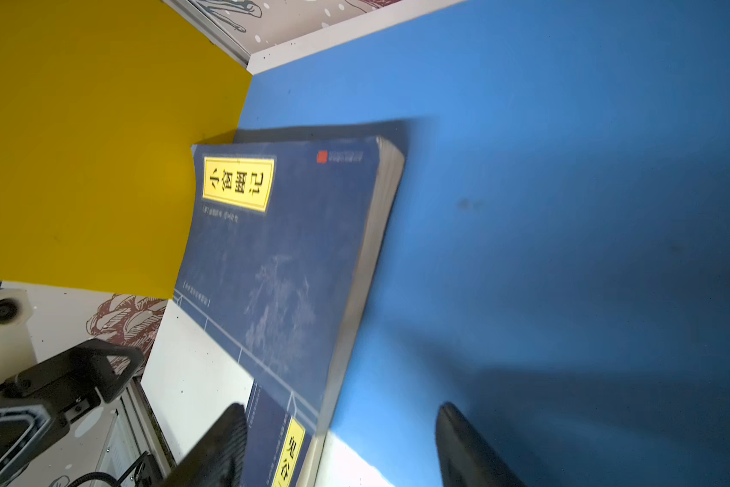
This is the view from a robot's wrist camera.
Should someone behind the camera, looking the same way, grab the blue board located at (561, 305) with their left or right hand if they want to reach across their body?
left

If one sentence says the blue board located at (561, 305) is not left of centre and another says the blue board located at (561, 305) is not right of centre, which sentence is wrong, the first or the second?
the second

